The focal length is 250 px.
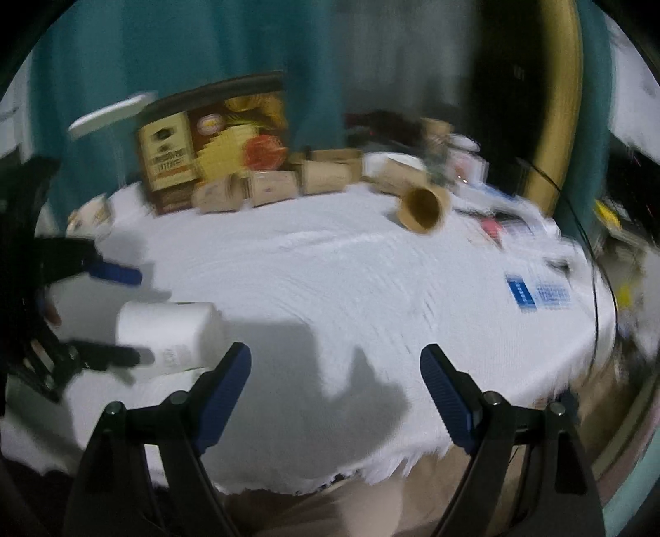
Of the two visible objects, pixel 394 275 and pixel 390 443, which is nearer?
pixel 390 443

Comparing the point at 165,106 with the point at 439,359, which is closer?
the point at 439,359

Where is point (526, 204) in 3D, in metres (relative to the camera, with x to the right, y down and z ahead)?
(0.399, -0.147, 0.392)

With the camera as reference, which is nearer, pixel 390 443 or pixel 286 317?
pixel 390 443

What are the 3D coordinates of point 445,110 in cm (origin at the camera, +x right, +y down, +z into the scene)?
(54.9, -80.7, 95.2)

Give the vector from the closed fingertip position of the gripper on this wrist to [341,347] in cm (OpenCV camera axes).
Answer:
(0.6, 2.6, 8.7)

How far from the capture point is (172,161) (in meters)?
0.407

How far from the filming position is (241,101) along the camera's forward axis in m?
0.368

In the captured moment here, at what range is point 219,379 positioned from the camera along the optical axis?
8.1 cm

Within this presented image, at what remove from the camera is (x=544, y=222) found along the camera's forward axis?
32.9 cm

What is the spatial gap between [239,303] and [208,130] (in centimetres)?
36.5

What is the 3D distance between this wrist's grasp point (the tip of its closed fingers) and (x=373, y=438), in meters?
0.087

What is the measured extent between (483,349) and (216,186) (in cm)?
47.2

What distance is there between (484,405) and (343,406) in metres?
0.129

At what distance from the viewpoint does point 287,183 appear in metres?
0.441

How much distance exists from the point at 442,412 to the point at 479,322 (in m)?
0.179

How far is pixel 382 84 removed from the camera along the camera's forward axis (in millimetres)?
764

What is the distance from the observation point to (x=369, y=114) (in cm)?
80.2

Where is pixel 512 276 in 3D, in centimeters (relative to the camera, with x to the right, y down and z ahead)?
(23.6, 0.0, 27.3)

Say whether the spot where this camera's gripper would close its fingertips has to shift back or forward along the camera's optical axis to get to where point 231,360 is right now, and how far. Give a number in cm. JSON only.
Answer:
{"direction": "back", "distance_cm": 3.5}

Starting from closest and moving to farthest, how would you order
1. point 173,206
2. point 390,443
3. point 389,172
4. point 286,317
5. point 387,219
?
1. point 390,443
2. point 286,317
3. point 387,219
4. point 389,172
5. point 173,206

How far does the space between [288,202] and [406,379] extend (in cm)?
38.3

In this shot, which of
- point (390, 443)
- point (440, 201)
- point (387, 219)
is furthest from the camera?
point (387, 219)

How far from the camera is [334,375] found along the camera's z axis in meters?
0.195

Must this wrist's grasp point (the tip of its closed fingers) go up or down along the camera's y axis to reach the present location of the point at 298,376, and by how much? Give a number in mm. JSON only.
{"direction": "down", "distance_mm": 45}

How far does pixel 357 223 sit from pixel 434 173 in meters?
0.277

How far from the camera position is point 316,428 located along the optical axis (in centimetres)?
16.0
